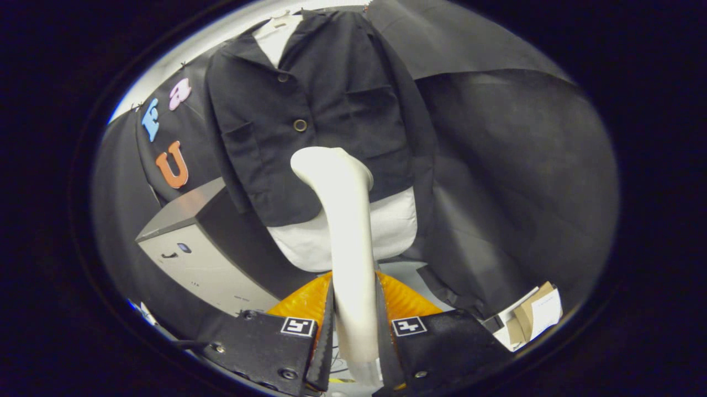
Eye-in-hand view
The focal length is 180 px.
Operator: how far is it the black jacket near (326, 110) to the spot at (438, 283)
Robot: 117.6 cm
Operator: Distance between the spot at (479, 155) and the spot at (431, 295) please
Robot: 92.6 cm
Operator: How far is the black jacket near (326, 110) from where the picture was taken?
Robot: 26.7 cm
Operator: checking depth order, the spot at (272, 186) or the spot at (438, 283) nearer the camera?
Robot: the spot at (272, 186)
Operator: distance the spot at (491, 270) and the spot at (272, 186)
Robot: 90.9 cm
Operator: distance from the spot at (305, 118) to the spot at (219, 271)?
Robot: 44.9 cm
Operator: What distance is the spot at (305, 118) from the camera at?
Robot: 26.7 cm
